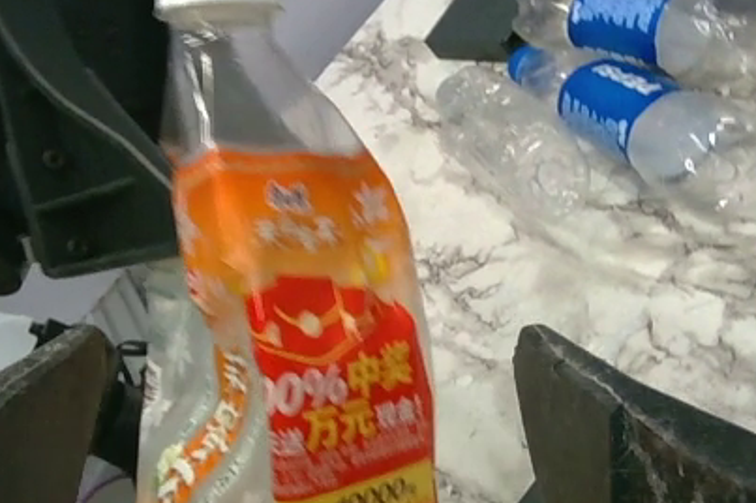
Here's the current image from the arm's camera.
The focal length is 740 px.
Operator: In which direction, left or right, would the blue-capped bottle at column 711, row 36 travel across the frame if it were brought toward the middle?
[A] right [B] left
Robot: B
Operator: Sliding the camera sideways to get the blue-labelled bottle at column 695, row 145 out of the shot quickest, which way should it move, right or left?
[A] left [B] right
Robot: A
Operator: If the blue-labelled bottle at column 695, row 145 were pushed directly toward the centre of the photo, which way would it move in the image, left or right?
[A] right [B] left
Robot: B
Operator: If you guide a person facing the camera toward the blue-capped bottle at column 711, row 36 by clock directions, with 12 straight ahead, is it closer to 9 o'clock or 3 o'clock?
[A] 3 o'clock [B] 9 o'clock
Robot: B
